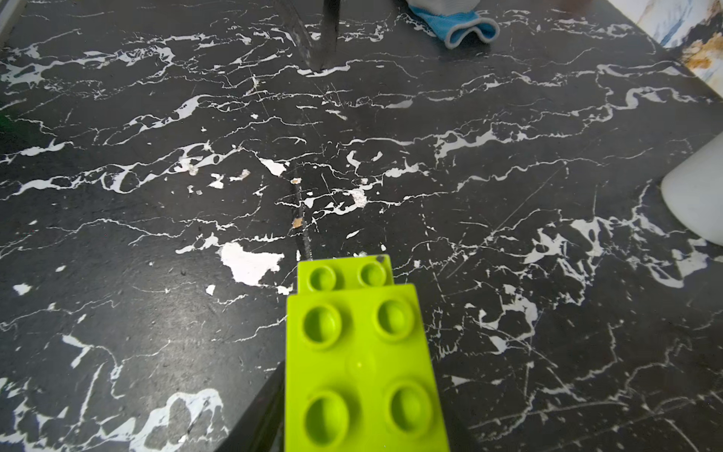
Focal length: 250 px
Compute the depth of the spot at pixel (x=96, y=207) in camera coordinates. Around 6.9 in
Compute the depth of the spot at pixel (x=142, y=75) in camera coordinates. Around 9.2 in
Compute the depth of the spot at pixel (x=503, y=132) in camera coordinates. Around 8.9 in
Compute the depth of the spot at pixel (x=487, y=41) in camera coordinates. Around 10.8 in
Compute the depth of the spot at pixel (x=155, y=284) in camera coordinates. Around 6.1 in
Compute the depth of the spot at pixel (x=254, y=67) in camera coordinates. Around 9.7 in
